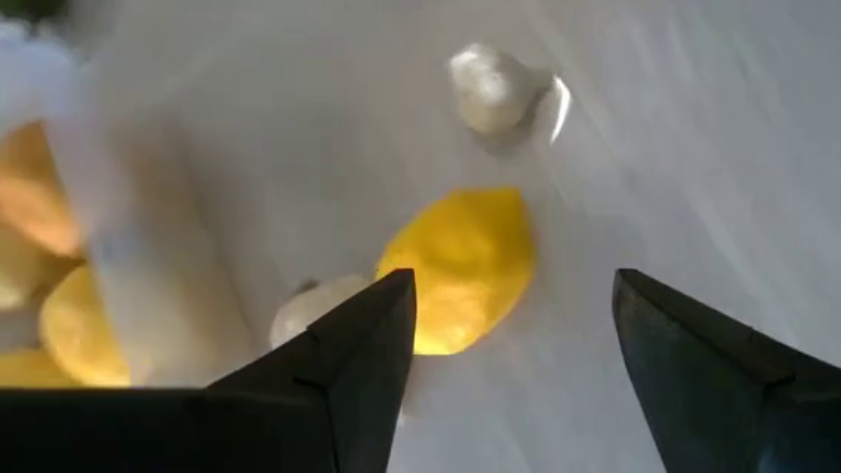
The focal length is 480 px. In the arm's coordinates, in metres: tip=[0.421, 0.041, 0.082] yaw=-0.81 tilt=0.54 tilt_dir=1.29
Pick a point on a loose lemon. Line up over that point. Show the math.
Loose lemon: at (461, 266)
Where the gripper would land: (565, 281)
Gap right in the image ~ -0.028 m
Gap up in the image ~ 0.006 m
Image right, in the arm's axes = (cos(yaw), sin(yaw)) = (cos(-0.81), sin(-0.81)) = (0.689, -0.724)
Image up, in the arm's axes = (-sin(yaw), cos(yaw)) = (0.724, 0.689)
Move = gap right * image right + gap up * image up = -0.028 * (0.689, -0.724) + 0.006 * (0.724, 0.689) = (-0.015, 0.024) m
Target = tip + move = (0.421, 0.041) + (-0.015, 0.024) = (0.406, 0.065) m
Distance to move = sqrt((-0.015)**2 + 0.024**2) = 0.028 m
Lined up already (within 0.02 m)? 0.028 >= 0.02, so no
